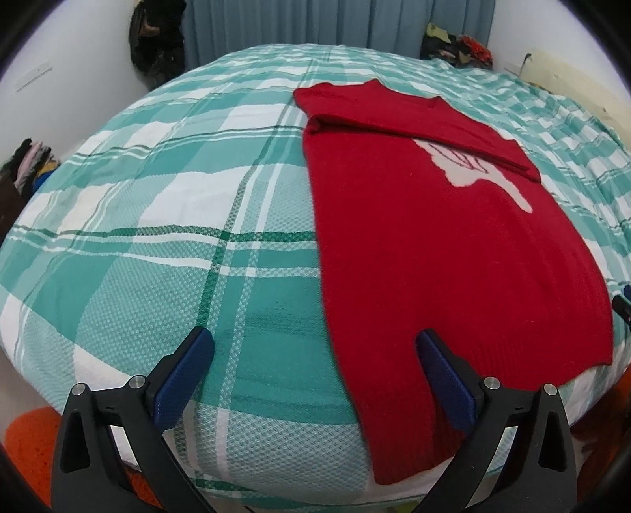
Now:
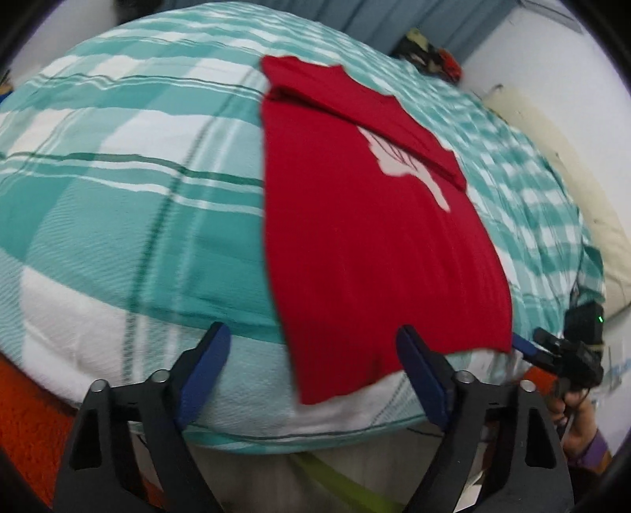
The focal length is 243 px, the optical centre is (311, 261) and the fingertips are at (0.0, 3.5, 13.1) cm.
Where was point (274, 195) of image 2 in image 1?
[329, 244]
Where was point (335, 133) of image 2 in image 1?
[390, 152]
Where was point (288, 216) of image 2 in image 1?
[348, 268]
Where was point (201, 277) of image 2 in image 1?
[255, 358]
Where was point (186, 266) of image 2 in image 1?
[238, 348]
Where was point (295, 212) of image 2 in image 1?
[355, 261]
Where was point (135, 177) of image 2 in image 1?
[175, 251]
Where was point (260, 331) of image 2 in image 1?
[327, 412]
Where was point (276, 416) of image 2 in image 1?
[349, 490]
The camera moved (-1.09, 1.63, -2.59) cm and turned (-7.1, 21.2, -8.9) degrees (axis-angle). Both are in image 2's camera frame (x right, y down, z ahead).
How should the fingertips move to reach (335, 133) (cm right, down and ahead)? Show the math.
In image 1: (390, 152)
Lens distortion: too large to triangulate
Depth by eye ≈ 23.1 cm
Right of the camera ≈ 2.6 cm
Down from the camera ≈ -13.5 cm
Offset = (right, down, depth) - fingertips = (2.6, -13.5, 23.1) - (0.0, 3.5, 13.1) = (2.6, -17.0, 10.0) cm
Would closing now pinch that exact spot? no
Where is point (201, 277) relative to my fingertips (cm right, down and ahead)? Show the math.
In image 1: (255, 358)
Lens distortion: small
Without the rotation = (255, 358) rotated by (7.1, -21.2, 8.9) degrees = (136, 320)
Parallax in x = 136 - 201 = -65 px
Pixels from centre = 136 - 311 = -175 px
Depth = (focal length * move right - pixels from centre * move ahead) / parallax = (243 * (-1.09) - (-175) * (-2.59)) / (-65) = (-264.87 - 453.25) / (-65) = -718.12 / (-65) = 11.0 cm
Right of the camera ≈ -5.4 cm
Down from the camera ≈ 0.8 cm
Offset = (right, down, depth) - fingertips = (-5.4, 0.8, 11.0) - (0.0, 3.5, 13.1) = (-5.4, -2.7, -2.1) cm
Would closing now pinch that exact spot? no
